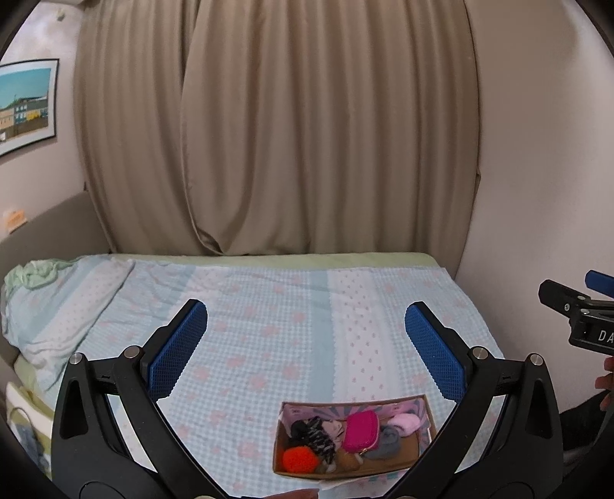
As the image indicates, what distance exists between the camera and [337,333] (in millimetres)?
721

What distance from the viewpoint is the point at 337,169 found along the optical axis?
3.106ft

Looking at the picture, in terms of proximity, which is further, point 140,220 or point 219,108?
point 140,220

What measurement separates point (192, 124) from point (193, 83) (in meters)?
0.165

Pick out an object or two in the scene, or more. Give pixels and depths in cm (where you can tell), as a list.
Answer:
- black scrunchie [313, 432]: 39.5 cm
- shallow cardboard box [424, 409]
- magenta zip pouch [361, 431]: 37.5 cm
- orange pompom [299, 459]
- light blue checked cover [269, 326]: 76.1 cm
- pillow [58, 307]

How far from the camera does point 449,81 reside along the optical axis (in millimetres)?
779

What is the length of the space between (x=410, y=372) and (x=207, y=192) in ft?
3.178

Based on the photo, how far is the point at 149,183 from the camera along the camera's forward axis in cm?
88.5

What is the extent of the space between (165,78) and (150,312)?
0.970 metres

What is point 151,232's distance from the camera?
1013 mm

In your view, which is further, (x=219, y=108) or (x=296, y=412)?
(x=219, y=108)

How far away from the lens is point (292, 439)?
15.20 inches

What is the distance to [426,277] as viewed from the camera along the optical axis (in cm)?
90.9

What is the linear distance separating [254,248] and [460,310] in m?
0.908

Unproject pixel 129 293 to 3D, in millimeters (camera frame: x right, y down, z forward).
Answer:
(-877, 273, 894)

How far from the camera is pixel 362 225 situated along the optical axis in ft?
3.493

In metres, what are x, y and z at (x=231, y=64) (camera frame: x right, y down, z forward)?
(-0.278, -0.632, 0.660)

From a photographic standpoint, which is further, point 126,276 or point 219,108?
point 126,276
